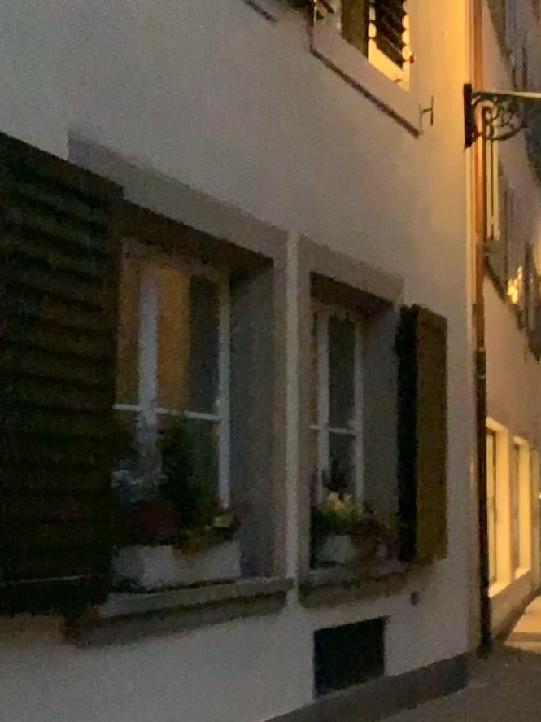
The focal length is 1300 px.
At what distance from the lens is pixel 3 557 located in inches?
163

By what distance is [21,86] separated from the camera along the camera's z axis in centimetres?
446

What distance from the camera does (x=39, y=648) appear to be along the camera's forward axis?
444cm

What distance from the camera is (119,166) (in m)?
5.02
